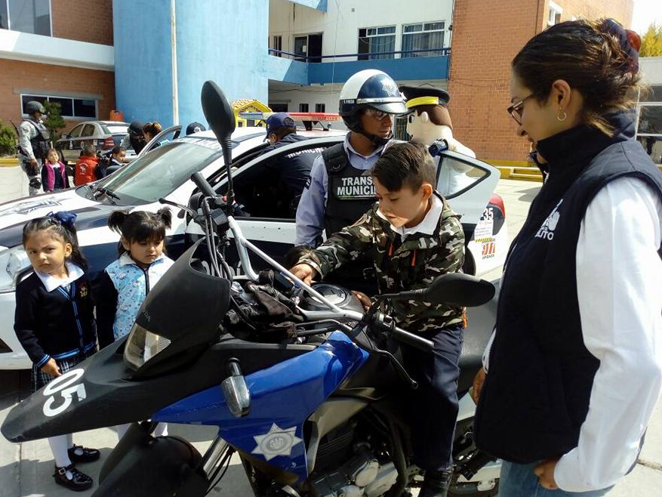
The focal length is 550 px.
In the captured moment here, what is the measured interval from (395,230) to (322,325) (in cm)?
50

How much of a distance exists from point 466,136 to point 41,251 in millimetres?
19971

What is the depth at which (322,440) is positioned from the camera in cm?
183

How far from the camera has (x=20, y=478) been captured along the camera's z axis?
2.79m

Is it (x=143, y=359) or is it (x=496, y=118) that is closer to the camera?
(x=143, y=359)

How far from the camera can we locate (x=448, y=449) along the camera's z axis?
2.04 meters

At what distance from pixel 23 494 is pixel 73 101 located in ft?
70.1

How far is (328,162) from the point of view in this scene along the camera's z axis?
9.69 feet

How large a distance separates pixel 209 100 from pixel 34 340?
1584mm

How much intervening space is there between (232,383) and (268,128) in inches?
135

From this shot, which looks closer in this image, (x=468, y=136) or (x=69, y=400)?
(x=69, y=400)

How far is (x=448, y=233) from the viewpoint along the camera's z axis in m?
2.01

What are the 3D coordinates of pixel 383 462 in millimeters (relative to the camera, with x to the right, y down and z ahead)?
(188, 774, 1989)

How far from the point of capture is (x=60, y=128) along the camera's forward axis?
19.7m

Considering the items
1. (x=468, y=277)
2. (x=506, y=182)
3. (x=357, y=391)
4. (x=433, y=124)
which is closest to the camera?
(x=468, y=277)

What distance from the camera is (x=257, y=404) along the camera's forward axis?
5.02 feet

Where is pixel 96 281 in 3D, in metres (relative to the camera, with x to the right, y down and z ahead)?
(-1.39, 0.19, 3.24)

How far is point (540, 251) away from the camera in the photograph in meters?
1.28

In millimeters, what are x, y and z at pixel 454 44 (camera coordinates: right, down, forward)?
(4633, -7692, 20637)

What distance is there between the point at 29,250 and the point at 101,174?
5.23 m

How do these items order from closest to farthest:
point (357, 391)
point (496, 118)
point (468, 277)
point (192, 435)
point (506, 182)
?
1. point (468, 277)
2. point (357, 391)
3. point (192, 435)
4. point (506, 182)
5. point (496, 118)

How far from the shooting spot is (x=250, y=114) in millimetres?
11316
